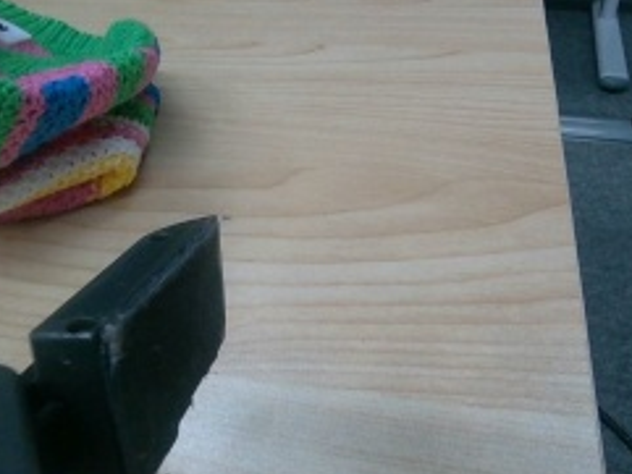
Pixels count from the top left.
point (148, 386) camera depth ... 8 centimeters.
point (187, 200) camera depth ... 20 centimeters.
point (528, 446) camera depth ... 13 centimeters.
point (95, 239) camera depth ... 19 centimeters.
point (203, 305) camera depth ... 9 centimeters.
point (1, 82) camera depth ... 15 centimeters.
